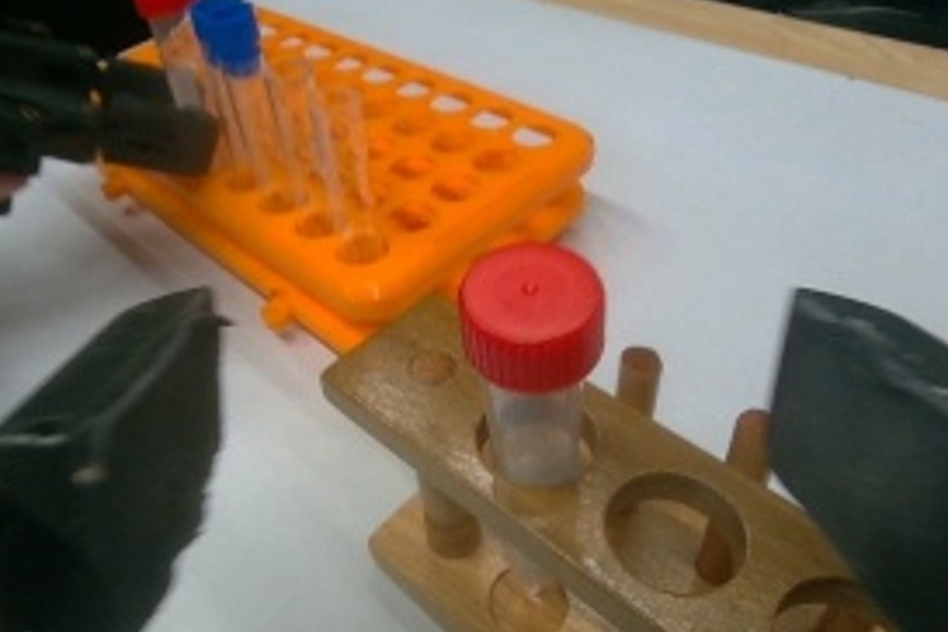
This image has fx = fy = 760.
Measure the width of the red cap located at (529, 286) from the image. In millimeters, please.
19

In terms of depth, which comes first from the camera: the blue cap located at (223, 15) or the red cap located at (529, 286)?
red cap

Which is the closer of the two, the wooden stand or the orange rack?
wooden stand

